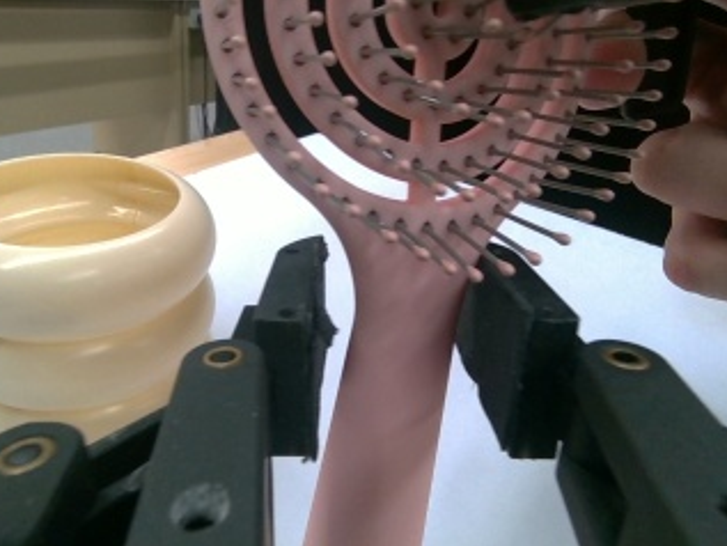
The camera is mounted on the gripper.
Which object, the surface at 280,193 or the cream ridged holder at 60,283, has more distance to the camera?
The surface at 280,193.

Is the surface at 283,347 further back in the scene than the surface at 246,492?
Yes.

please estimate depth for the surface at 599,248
44.3 centimeters.

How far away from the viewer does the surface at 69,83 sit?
138.7 centimeters.

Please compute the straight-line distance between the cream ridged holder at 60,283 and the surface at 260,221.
24.8 centimeters.

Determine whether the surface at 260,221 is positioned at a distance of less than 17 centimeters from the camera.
No.

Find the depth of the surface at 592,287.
38.2 centimeters.

